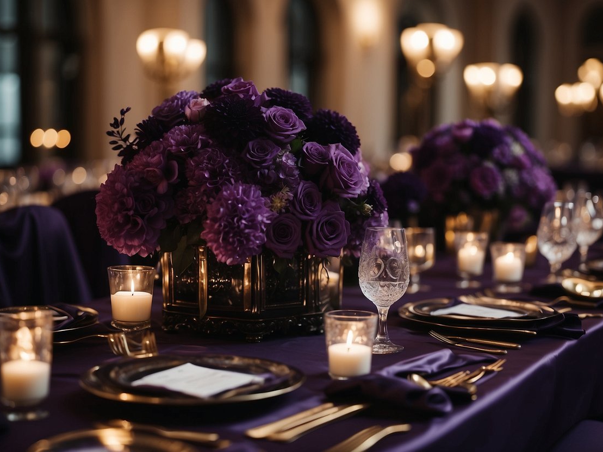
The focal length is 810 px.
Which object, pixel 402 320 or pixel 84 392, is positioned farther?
pixel 402 320

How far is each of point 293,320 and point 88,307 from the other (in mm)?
544

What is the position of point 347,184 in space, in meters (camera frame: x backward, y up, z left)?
(-1.49, 0.08, -0.08)

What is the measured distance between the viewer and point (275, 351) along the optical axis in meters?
1.44

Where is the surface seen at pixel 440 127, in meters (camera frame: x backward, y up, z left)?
(-2.94, 0.35, -0.50)

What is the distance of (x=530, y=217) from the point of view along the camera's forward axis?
2872mm

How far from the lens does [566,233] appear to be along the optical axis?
216 cm

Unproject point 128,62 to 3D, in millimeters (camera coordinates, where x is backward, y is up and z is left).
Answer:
(-8537, 1712, 1812)

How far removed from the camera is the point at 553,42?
17523 millimetres

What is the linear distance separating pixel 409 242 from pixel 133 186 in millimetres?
934

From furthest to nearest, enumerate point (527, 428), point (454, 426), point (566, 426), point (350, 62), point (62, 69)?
1. point (350, 62)
2. point (62, 69)
3. point (566, 426)
4. point (527, 428)
5. point (454, 426)

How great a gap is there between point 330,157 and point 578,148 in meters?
18.1

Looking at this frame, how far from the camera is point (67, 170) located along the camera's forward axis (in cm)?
731

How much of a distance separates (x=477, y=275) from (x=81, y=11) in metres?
6.88

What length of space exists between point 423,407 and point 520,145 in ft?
6.45

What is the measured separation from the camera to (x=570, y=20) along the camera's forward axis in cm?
1766

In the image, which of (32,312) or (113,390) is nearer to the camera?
(113,390)

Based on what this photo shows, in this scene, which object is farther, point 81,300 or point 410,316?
point 81,300

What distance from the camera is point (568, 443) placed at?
169 cm

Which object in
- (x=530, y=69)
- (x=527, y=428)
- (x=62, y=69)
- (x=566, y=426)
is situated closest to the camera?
(x=527, y=428)

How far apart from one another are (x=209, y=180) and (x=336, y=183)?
0.77 feet

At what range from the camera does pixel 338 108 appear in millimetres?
11727

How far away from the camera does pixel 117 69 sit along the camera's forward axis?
27.6 feet
